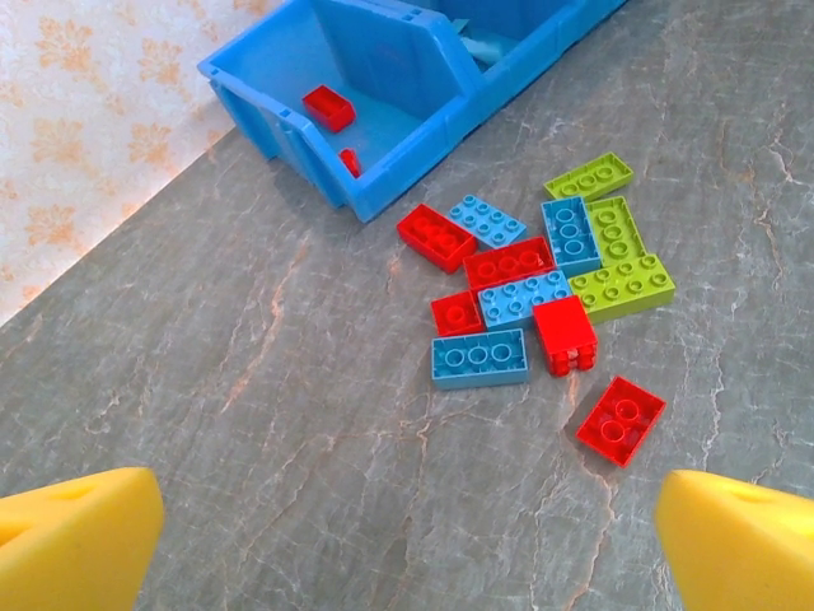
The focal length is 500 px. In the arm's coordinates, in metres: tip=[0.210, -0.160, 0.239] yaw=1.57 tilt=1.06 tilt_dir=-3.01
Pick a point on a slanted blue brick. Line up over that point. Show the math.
Slanted blue brick: at (485, 359)
Where the gripper would land: (512, 592)
Gap right in the picture ≈ 0.001 m
Gap up in the picture ≈ 0.135 m
Picture right, in the arm's axes = (cos(yaw), sin(yaw)) = (cos(1.57), sin(1.57)) = (0.001, 1.000)
Picture up, in the arm's axes = (-sin(yaw), cos(yaw)) = (-1.000, 0.001)
Move = gap right × picture right + gap up × picture up = 0.001 × (0.001, 1.000) + 0.135 × (-1.000, 0.001) = (-0.135, 0.001) m
New position = tip + move = (0.210, -0.160) + (-0.135, 0.001) = (0.075, -0.159) m
Length of the move = √((-0.135)² + 0.001²) = 0.135 m
Lined up before moving (within 0.02 m)? 0.135 ≥ 0.02, so no
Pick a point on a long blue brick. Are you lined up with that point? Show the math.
Long blue brick: at (506, 304)
Where the gripper would land: (512, 592)
Gap right in the picture ≈ 0.020 m
Gap up in the picture ≈ 0.180 m
Picture right, in the arm's axes = (cos(yaw), sin(yaw)) = (cos(1.57), sin(1.57)) = (0.001, 1.000)
Picture up, in the arm's axes = (-sin(yaw), cos(yaw)) = (-1.000, 0.001)
Move = gap right × picture right + gap up × picture up = 0.020 × (0.001, 1.000) + 0.180 × (-1.000, 0.001) = (-0.180, 0.020) m
New position = tip + move = (0.210, -0.160) + (-0.180, 0.020) = (0.030, -0.140) m
Length of the move = √((-0.180)² + 0.020²) = 0.181 m
Lined up (within 0.02 m)? 0.181 ≥ 0.02, so no
